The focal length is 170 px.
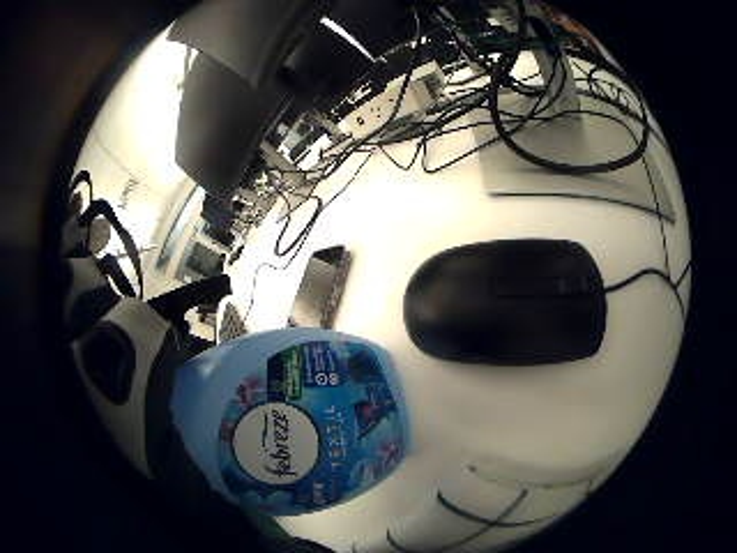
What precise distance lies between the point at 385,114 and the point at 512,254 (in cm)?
32.1

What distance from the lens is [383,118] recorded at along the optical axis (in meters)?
0.247

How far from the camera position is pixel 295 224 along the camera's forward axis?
0.328 metres

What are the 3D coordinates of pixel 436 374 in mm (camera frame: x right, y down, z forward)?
(38, 65, 91)

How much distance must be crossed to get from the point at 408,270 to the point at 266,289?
28.6cm

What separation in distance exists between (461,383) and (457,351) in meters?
0.026

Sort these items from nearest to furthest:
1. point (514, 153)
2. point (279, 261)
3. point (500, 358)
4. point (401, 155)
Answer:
point (500, 358)
point (514, 153)
point (401, 155)
point (279, 261)

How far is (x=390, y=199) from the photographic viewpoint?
191 millimetres

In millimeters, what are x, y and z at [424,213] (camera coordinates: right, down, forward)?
(47, -49, 152)

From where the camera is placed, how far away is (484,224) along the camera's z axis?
0.364 feet

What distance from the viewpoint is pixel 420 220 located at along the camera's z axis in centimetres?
15.2

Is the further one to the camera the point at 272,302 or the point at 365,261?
the point at 272,302

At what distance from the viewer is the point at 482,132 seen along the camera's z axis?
0.439 feet

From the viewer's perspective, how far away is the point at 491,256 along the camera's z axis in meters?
0.075

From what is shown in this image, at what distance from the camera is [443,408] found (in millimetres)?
78

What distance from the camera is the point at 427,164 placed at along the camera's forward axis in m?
0.178

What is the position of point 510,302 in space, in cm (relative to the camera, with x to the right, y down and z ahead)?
(5.9, 1.6, 6.2)

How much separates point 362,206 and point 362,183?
0.056 m

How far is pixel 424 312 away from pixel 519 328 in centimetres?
4.6

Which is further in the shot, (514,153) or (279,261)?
(279,261)

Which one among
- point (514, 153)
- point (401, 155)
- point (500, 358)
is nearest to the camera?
point (500, 358)

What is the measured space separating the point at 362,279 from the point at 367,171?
7.46 inches

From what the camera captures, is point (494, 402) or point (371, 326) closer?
point (494, 402)
